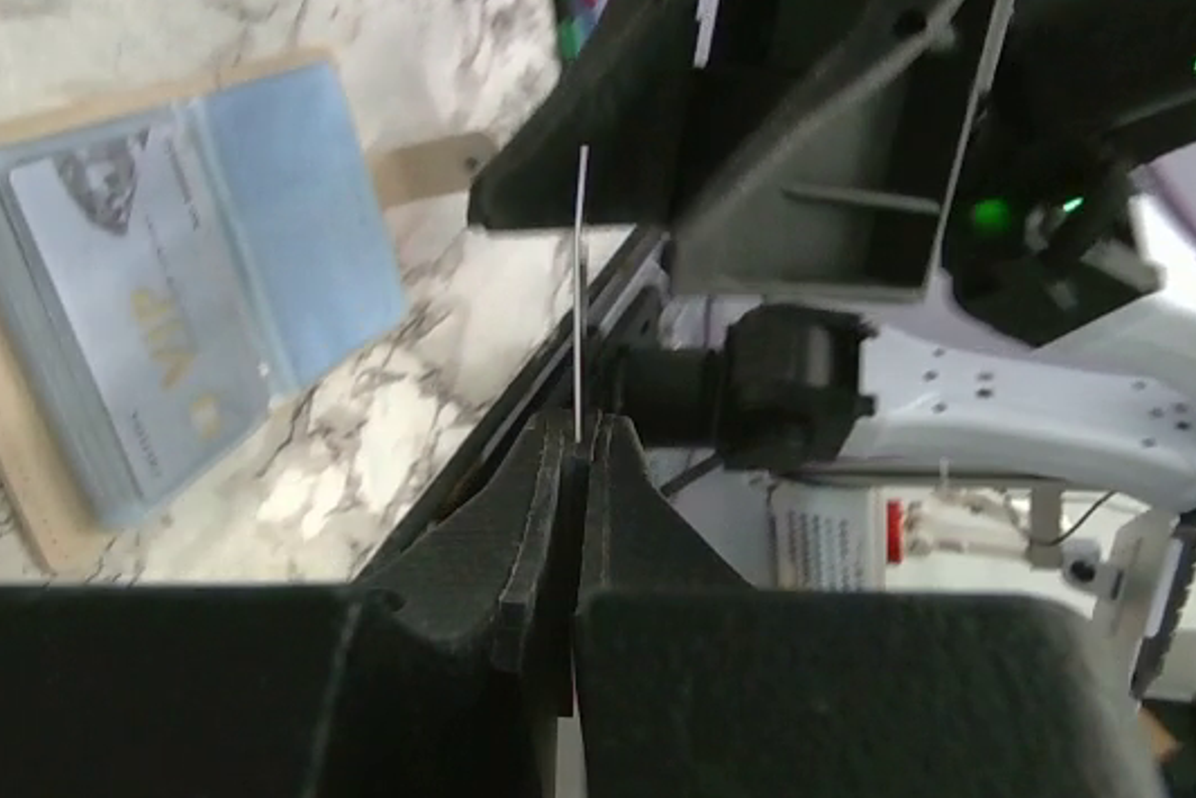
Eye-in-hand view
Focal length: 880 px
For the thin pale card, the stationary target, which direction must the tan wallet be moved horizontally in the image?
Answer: Left
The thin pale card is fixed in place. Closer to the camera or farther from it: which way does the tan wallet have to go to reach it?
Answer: Closer
